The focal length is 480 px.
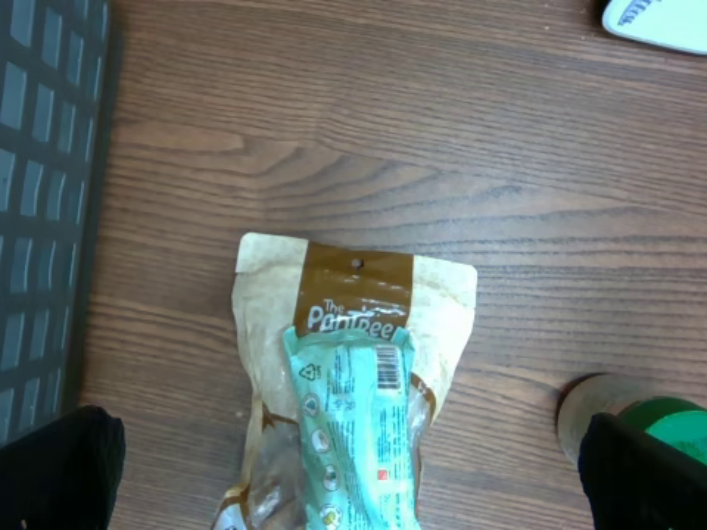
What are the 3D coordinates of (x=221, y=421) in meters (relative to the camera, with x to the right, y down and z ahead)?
(-0.087, 0.104, 0.314)

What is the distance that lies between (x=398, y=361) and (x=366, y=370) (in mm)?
20

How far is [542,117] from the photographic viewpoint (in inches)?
12.47

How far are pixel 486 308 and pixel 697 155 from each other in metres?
0.172

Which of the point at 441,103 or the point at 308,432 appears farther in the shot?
the point at 441,103

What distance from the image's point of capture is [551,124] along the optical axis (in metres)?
0.317

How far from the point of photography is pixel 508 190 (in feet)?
1.036

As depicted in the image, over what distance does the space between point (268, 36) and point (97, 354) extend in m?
0.241

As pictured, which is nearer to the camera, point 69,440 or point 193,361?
point 69,440

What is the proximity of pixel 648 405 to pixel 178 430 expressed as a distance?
10.93 inches

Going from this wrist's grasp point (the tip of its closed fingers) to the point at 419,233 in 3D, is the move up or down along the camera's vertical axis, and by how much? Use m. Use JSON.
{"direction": "up", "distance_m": 0.055}

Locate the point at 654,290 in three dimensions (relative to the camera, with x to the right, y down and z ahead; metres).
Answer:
(0.197, 0.017, 0.314)

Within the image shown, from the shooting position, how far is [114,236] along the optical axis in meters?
0.316

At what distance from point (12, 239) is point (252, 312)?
0.129 m

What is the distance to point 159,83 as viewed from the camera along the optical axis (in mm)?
318

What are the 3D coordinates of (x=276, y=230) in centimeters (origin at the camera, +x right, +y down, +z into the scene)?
(-5.1, -2.3, 31.6)

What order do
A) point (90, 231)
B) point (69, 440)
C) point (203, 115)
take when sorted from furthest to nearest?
point (203, 115)
point (90, 231)
point (69, 440)

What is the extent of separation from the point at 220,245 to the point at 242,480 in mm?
152

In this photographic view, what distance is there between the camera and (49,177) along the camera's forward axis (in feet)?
0.759

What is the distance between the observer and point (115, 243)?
0.316m

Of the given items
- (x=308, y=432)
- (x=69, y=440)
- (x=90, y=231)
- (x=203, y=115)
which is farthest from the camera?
(x=203, y=115)

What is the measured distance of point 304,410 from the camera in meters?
0.251

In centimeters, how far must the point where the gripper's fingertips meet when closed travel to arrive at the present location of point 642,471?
5.2

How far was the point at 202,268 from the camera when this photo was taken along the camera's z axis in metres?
0.316

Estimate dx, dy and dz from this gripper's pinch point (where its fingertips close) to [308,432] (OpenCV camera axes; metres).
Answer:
(-0.021, 0.053, 0.152)

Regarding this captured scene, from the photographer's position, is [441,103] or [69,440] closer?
[69,440]

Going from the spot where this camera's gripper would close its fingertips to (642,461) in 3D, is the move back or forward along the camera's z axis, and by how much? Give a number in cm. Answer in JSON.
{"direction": "back", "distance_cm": 1.8}
